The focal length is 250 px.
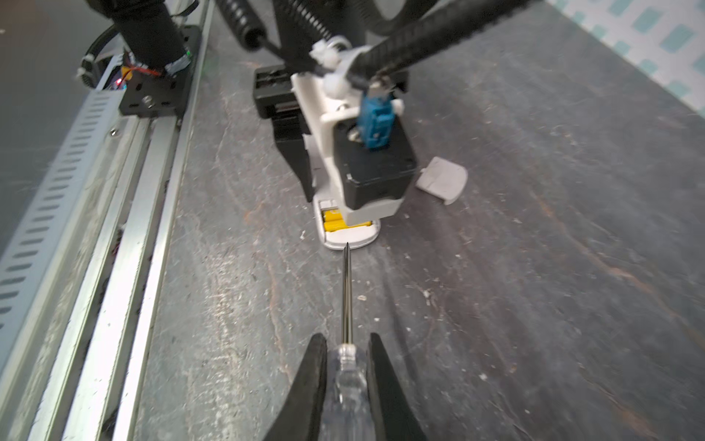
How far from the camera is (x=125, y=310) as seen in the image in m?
0.192

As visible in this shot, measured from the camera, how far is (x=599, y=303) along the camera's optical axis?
21.2cm

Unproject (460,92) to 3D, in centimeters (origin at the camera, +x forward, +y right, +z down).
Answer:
(35.7, 16.5, -15.9)

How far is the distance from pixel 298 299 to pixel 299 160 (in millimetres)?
104

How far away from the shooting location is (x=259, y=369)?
17.6 centimetres

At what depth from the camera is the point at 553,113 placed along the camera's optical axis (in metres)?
0.344

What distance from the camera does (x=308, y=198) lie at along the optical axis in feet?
0.745

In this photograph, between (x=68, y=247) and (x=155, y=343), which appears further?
(x=68, y=247)

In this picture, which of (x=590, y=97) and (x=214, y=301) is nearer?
(x=214, y=301)

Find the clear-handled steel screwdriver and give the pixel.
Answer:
(346,290)

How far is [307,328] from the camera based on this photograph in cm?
19.1

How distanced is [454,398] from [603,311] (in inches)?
6.02

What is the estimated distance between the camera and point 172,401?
0.540 ft

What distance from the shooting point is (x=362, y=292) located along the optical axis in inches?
8.14

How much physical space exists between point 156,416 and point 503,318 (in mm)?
259

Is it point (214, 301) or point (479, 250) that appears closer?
point (214, 301)

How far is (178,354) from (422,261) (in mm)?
203

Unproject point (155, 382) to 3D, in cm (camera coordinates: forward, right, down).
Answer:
(16.9, -13.1, 11.0)
